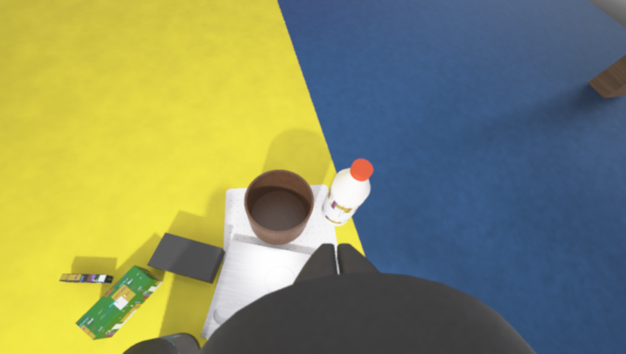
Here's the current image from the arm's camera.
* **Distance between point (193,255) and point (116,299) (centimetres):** 11
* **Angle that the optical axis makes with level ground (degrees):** 60
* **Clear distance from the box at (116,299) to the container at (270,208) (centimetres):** 16
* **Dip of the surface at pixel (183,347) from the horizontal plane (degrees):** 90
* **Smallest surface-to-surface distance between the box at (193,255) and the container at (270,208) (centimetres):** 6
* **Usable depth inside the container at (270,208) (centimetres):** 8
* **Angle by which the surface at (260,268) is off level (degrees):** 0
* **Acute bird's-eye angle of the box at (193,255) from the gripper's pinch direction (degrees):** 13
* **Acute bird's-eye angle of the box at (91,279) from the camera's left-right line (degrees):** 1
